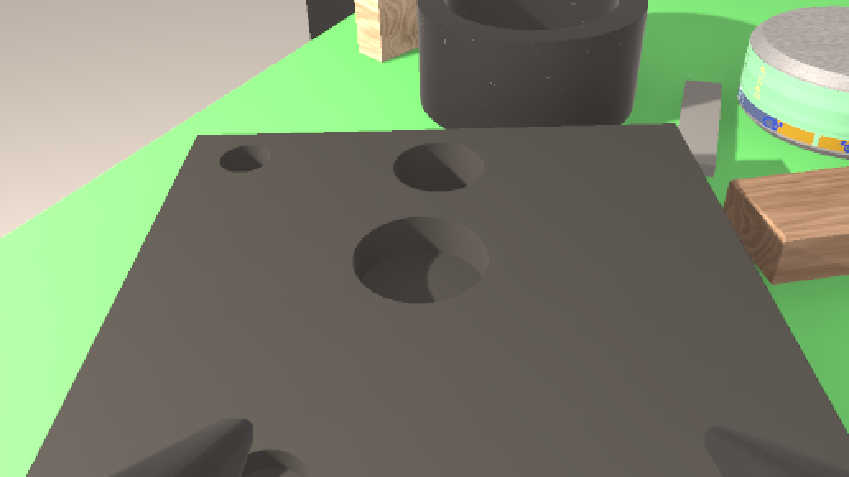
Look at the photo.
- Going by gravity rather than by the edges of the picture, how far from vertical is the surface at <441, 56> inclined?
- About 0°
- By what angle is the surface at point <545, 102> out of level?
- About 90°
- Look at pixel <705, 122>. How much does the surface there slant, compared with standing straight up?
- About 90°
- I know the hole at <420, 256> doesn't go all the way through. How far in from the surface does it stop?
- About 14 mm
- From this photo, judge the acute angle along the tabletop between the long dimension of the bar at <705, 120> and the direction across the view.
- About 71°
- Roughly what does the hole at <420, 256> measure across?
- About 40 mm
